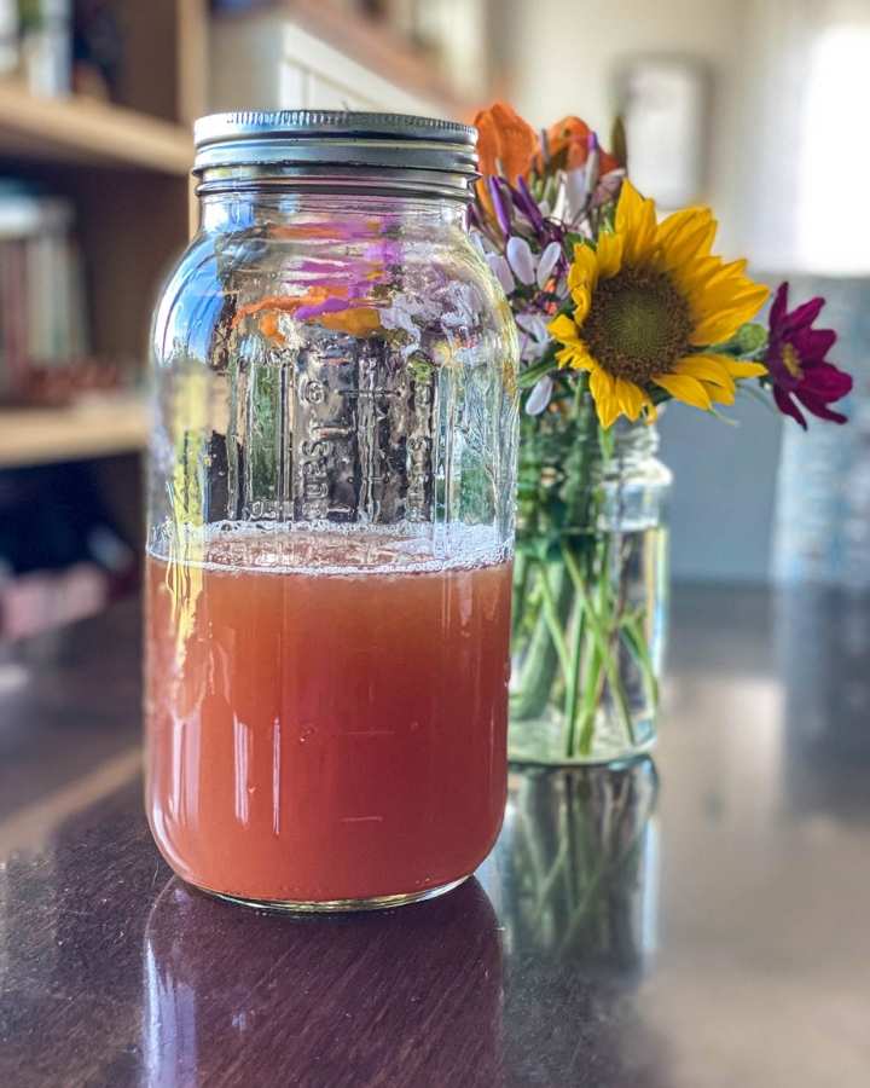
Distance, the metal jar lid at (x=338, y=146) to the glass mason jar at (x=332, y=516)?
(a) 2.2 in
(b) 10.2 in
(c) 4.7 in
c
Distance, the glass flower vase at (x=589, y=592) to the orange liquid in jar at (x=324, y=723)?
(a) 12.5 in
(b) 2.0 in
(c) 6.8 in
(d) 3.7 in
c
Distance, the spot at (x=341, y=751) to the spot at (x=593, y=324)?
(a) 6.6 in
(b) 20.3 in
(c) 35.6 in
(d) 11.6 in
a
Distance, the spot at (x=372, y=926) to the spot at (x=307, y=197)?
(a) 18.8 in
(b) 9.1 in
b
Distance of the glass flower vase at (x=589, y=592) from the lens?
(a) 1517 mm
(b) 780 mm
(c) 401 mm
b
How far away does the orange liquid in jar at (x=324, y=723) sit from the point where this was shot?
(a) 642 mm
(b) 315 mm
a
